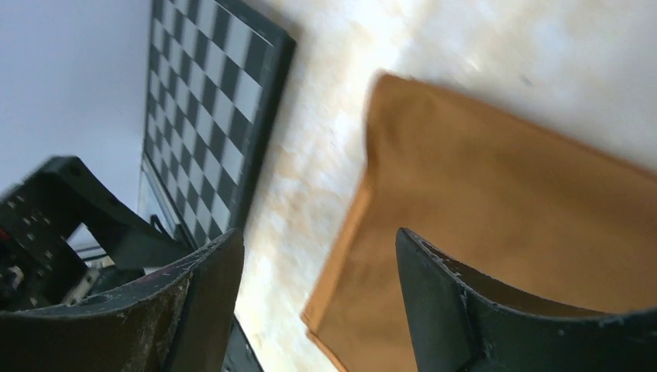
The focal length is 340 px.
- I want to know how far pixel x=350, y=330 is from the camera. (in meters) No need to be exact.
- 0.27 m.
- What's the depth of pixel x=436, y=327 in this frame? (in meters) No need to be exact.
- 0.10 m.
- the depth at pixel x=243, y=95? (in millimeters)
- 303 mm.
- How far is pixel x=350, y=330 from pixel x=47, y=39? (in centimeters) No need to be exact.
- 54 cm.
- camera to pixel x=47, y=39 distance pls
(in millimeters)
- 446 mm.
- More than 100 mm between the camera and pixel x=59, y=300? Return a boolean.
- True
